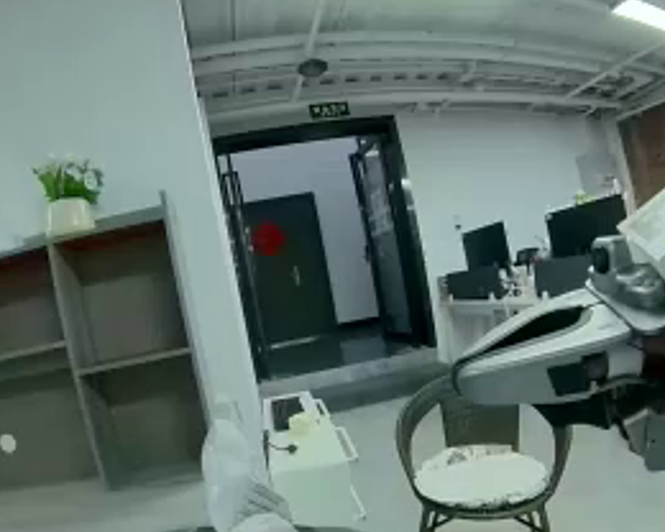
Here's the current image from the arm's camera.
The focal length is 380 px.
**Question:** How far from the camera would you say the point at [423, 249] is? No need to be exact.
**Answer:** 409 cm.

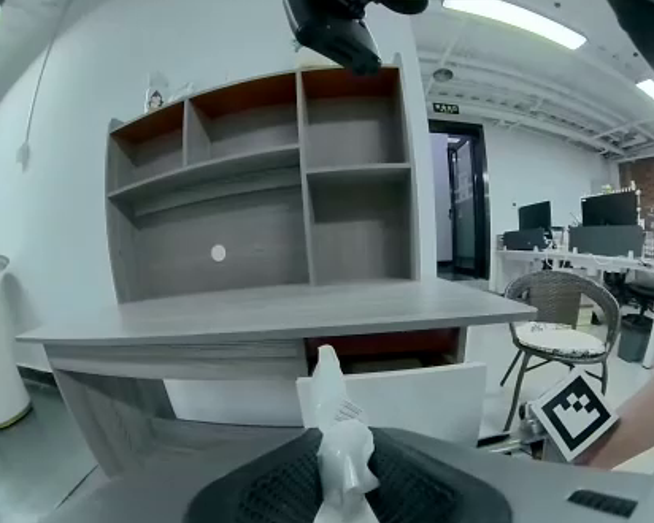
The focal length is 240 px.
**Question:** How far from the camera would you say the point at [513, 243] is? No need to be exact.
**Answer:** 283 cm.

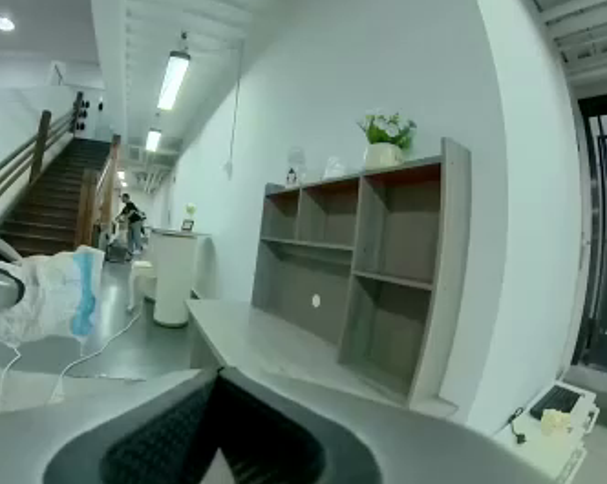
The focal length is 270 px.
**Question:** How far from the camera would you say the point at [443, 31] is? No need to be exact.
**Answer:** 73 cm.

